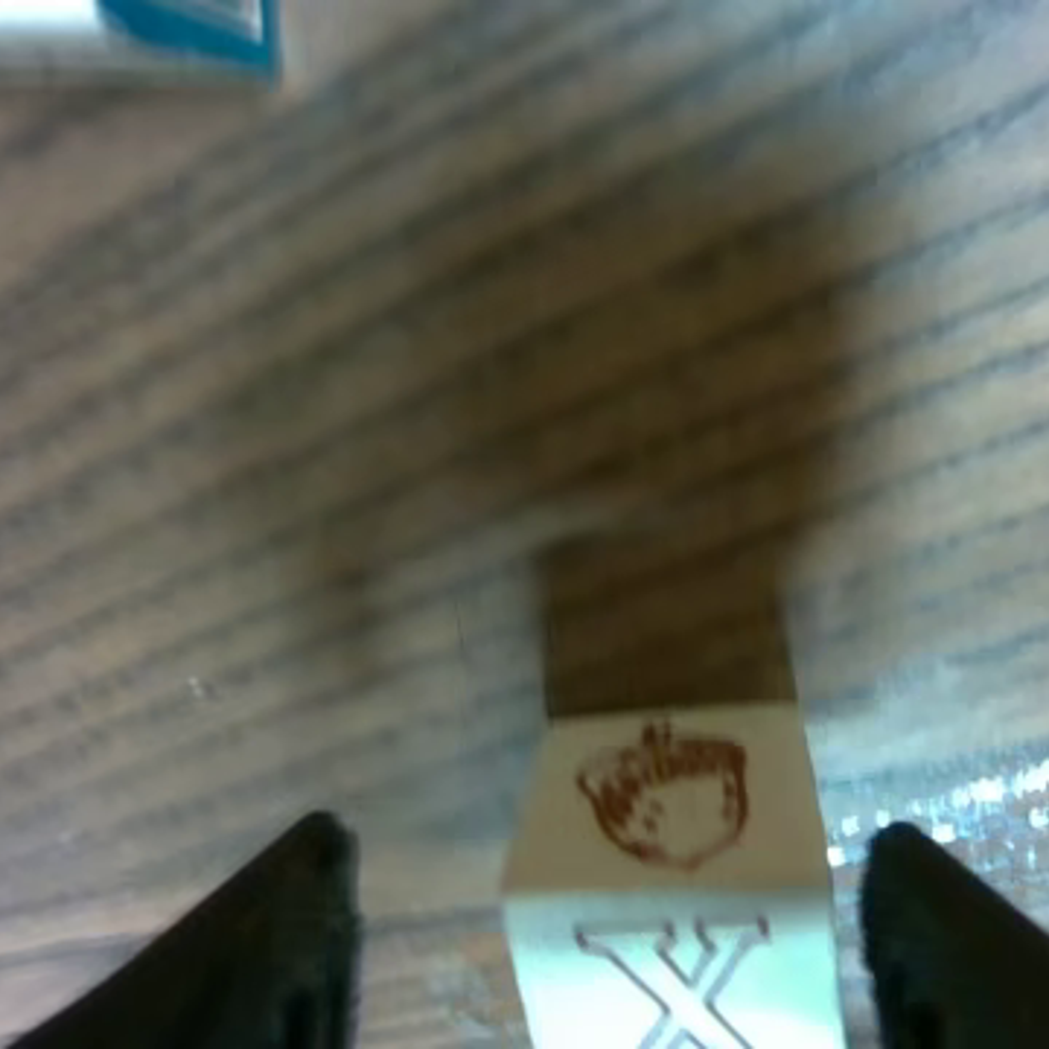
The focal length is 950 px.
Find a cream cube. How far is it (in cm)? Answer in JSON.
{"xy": [671, 916], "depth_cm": 8.4}
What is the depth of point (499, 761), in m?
0.117
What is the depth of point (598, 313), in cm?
9.8
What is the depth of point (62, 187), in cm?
9.7
